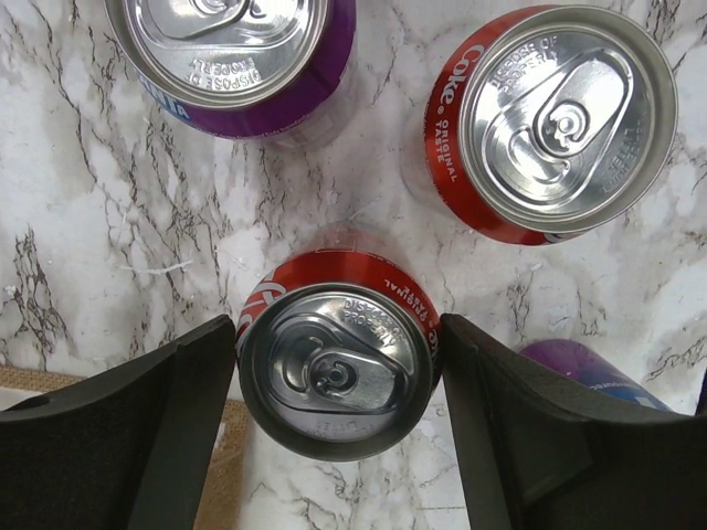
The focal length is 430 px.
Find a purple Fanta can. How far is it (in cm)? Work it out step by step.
Position in the image: (568, 358)
Edge pixels: (537, 342), (669, 408)
Apparent size = sqrt((669 - 537)^2 + (408 - 342)^2) = 148 px
Actual size ≈ 6.5 cm
Distance from the camera = focal length * actual size / apparent size = 430 * 6.5 / 148 = 18.9 cm
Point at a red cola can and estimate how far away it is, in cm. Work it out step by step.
Position in the image: (544, 133)
Edge pixels: (447, 61), (648, 188)
Apparent size = sqrt((648 - 447)^2 + (188 - 61)^2) = 238 px
Actual size ≈ 6.3 cm
Distance from the camera = focal length * actual size / apparent size = 430 * 6.3 / 238 = 11.4 cm
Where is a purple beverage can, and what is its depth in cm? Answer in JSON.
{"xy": [239, 69], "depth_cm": 10.7}
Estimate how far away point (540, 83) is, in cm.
10.5
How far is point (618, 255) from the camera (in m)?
0.228
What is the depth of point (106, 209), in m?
0.226
